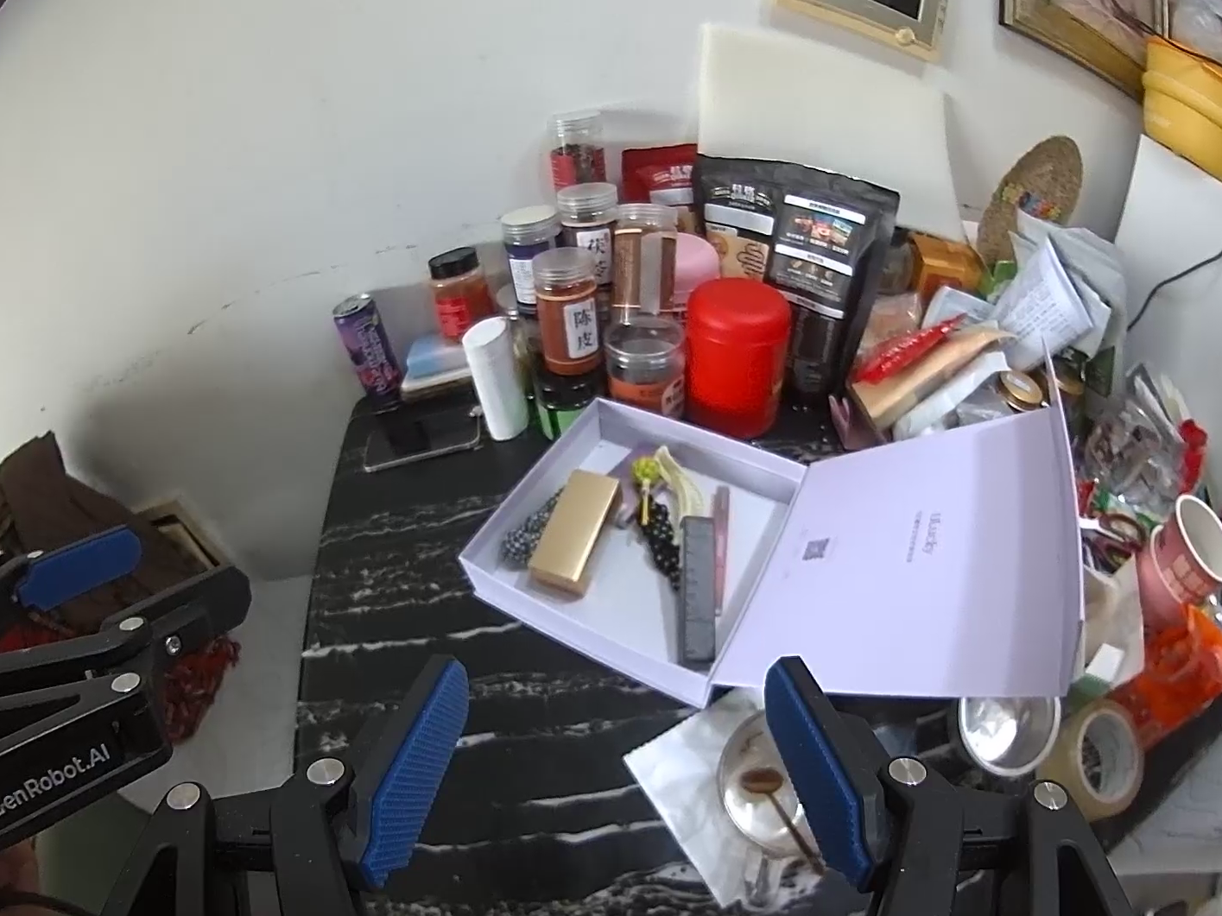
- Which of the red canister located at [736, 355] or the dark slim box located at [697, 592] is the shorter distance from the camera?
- the dark slim box
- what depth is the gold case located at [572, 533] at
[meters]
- 0.434 meters
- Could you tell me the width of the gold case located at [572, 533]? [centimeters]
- 4.6 centimeters
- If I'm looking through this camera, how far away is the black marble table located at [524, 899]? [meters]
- 0.297 meters
